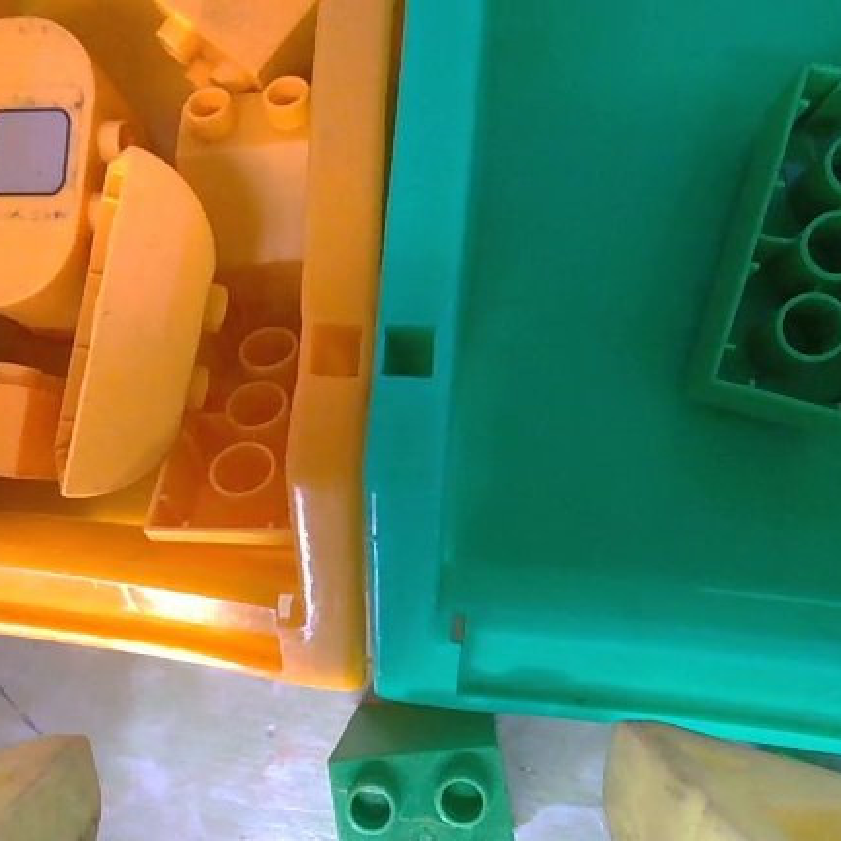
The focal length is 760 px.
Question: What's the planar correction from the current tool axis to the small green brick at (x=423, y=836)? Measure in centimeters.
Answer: right by 1.4 centimeters; down by 4.4 centimeters

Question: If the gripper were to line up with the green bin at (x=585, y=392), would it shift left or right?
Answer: right

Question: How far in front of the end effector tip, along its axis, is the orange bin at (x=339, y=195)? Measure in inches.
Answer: 1.6 inches

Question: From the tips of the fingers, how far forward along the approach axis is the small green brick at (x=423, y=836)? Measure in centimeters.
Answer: 2.6 centimeters

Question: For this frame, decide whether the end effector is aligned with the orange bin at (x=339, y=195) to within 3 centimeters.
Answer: no

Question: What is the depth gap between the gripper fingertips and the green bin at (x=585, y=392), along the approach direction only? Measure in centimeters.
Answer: 9.1 centimeters

